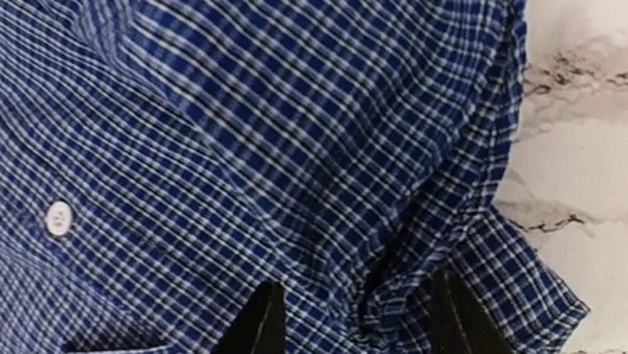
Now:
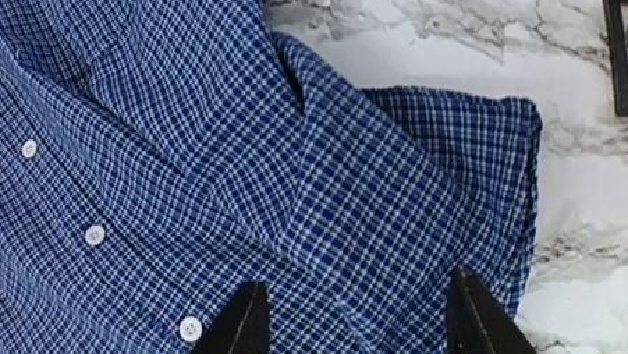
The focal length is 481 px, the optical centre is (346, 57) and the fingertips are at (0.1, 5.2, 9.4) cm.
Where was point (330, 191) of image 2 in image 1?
out of view
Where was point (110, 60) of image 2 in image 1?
out of view
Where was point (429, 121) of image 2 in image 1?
out of view
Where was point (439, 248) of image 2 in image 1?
[375, 60]
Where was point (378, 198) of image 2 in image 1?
out of view
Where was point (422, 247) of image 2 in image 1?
[347, 56]
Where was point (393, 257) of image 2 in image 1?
[296, 67]
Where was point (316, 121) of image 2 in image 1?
out of view
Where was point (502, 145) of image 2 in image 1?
out of view
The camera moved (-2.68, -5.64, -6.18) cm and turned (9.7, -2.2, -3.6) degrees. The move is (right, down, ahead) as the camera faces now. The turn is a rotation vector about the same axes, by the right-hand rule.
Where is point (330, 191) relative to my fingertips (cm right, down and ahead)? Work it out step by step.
In image 1: out of view, so can't triangulate
Depth by eye ≈ 18.0 cm
Right of the camera ≈ -0.6 cm
Down from the camera ≈ 5.2 cm
Offset = (right, down, depth) - fingertips = (-0.6, 5.2, 18.0) - (0.1, 5.2, 9.4) = (-0.7, 0.0, 8.6) cm
If I closed now, would that point be between the fingertips? no
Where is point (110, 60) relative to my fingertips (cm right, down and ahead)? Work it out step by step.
In image 1: out of view, so can't triangulate
Depth by eye ≈ 27.4 cm
Right of the camera ≈ -14.6 cm
Down from the camera ≈ 0.2 cm
Offset = (right, down, depth) - fingertips = (-14.6, 0.2, 27.4) - (0.1, 5.2, 9.4) = (-14.7, -5.0, 18.0) cm
If I closed now, would that point be between the fingertips? no
